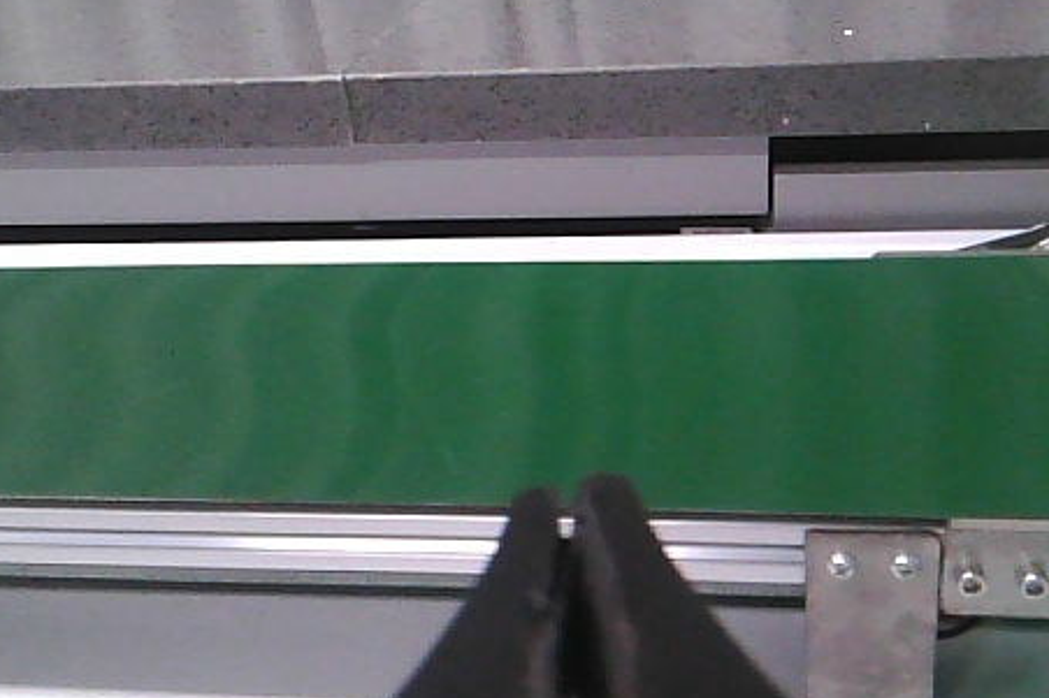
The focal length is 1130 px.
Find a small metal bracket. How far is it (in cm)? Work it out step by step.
Location: (871, 576)
Endpoints: (808, 629), (936, 629)
Size in pixels = 936 - 808 = 128 px
Real size: about 3.2 cm
Depth = focal length * real size / size in pixels = 1130 * 3.2 / 128 = 28.2 cm
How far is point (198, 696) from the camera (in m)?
0.350
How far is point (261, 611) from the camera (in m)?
0.381
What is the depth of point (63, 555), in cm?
33.7
